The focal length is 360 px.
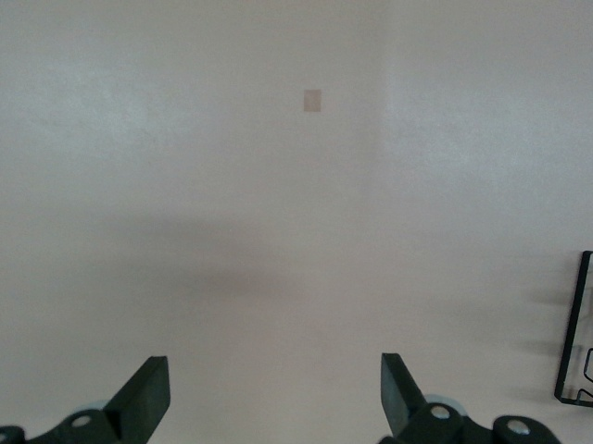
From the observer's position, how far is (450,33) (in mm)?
471

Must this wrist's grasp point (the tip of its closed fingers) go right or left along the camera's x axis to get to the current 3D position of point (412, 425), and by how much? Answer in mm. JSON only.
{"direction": "right", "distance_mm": 42}

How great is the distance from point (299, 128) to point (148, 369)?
16.43 inches

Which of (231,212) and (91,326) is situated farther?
(91,326)

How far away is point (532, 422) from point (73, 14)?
660 mm

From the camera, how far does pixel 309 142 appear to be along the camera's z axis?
50.4cm

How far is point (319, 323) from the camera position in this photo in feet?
1.769

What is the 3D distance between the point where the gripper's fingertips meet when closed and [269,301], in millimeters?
381

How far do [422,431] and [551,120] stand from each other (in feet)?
1.728

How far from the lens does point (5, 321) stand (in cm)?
57.7

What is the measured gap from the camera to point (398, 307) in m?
0.527

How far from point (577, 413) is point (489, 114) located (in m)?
0.457

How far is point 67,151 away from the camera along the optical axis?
53.1cm

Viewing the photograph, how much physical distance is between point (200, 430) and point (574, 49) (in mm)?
773

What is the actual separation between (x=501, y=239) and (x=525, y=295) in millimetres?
91

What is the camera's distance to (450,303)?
1.708 ft

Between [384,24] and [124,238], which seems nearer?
[384,24]

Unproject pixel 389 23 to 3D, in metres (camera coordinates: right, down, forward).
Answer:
(0.120, -0.270, 0.475)

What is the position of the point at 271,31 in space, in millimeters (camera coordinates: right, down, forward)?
(-39, -266, 487)

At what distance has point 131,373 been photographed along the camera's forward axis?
1.881 ft

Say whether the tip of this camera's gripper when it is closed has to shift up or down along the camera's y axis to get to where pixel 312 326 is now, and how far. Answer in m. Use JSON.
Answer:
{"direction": "down", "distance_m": 0.090}

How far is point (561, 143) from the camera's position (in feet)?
1.575

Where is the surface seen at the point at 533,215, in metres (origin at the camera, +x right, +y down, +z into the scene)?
(0.325, -0.014, 0.496)

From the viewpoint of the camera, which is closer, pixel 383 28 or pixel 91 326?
pixel 383 28

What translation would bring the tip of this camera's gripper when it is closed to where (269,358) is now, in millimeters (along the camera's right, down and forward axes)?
(-36, 142, 388)
